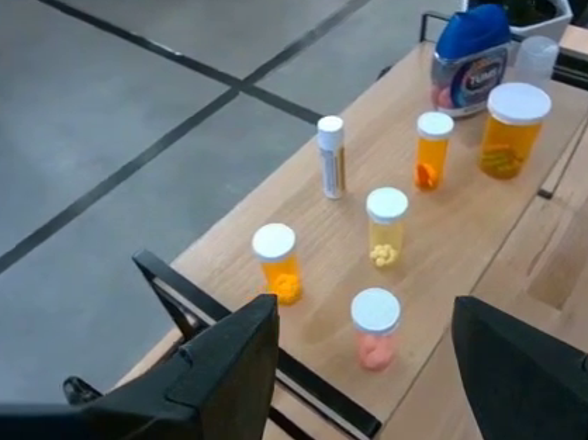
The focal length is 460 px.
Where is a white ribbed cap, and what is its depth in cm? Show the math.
Location: (276, 235)
Edge pixels: (252, 243), (294, 243)
Size in the image = 294 - 252 = 42 px
Actual size: about 2.6 cm
Distance from the camera = focal length * actual size / size in the image = 460 * 2.6 / 42 = 28.5 cm
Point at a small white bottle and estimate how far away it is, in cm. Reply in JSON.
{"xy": [332, 151], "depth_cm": 34.0}
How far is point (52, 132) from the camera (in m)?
2.086
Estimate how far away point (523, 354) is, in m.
0.075
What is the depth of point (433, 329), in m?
0.304
